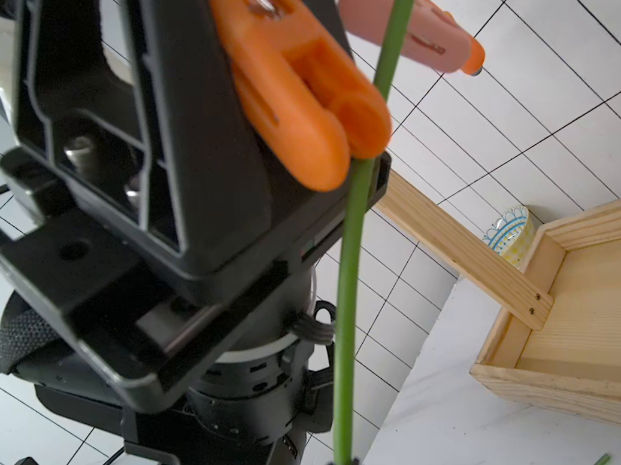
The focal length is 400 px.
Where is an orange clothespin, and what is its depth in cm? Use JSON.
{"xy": [316, 111], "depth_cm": 7.0}
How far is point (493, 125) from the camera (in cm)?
58.9
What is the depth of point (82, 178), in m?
0.09
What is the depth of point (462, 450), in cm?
53.9
